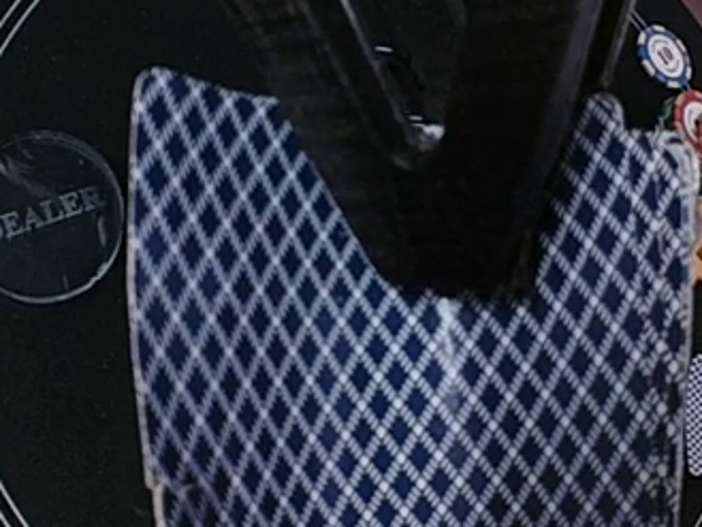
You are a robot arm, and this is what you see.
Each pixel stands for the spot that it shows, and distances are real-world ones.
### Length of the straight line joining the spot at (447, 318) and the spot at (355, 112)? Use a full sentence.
The actual distance between the spot at (447, 318) and the spot at (355, 112) is close to 0.9 in.

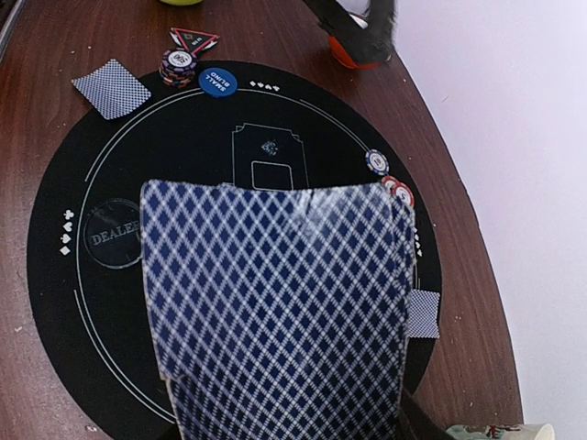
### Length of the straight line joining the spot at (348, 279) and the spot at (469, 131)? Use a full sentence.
The actual distance between the spot at (348, 279) and the spot at (469, 131) is close to 22.1 in.

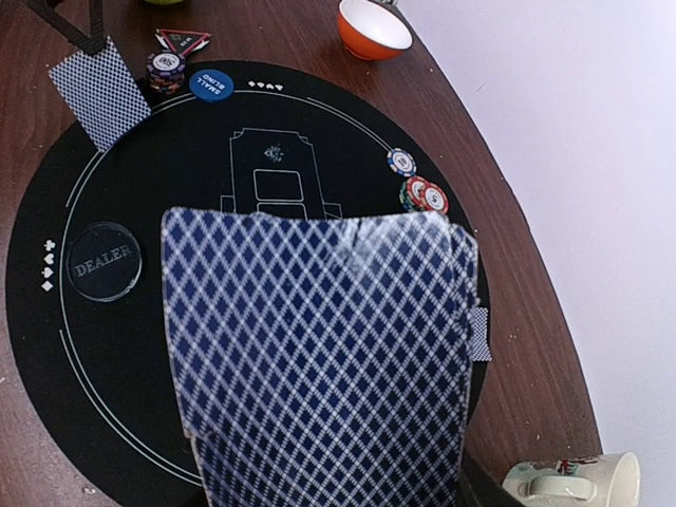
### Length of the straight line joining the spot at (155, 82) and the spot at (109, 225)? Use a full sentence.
The actual distance between the spot at (155, 82) and the spot at (109, 225) is close to 6.0 in.

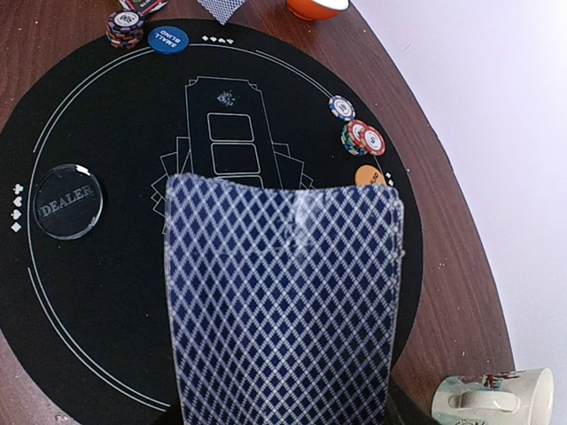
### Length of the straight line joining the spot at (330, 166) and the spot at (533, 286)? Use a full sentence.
The actual distance between the spot at (330, 166) and the spot at (533, 286) is close to 16.4 in.

